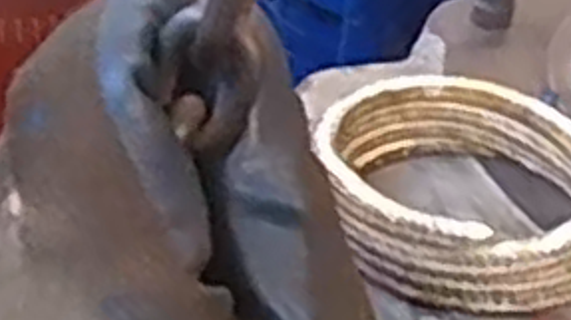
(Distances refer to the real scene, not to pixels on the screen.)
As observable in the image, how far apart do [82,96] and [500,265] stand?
145 millimetres

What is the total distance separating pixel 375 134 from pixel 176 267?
18.4 cm

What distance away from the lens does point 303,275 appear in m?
0.202

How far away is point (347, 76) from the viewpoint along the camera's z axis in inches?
15.93

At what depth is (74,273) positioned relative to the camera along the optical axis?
0.175m

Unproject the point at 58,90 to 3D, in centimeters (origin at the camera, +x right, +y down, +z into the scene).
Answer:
(-3.7, -1.2, 18.2)

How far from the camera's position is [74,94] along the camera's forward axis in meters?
0.181

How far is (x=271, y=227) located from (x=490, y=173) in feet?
0.549

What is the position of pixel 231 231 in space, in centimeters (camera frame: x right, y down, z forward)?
(-1.0, 1.3, 20.4)

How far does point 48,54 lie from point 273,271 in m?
0.056

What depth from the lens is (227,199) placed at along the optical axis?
0.673 feet

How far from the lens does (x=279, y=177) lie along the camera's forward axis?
207mm

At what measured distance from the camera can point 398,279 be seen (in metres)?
0.300

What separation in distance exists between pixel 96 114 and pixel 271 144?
0.041 meters

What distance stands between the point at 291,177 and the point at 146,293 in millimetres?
45

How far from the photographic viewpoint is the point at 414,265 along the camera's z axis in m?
0.295

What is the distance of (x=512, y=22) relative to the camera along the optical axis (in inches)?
17.60

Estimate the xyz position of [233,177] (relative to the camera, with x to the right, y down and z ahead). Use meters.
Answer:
(-0.010, 0.003, 0.206)

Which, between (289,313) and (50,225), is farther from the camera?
(289,313)
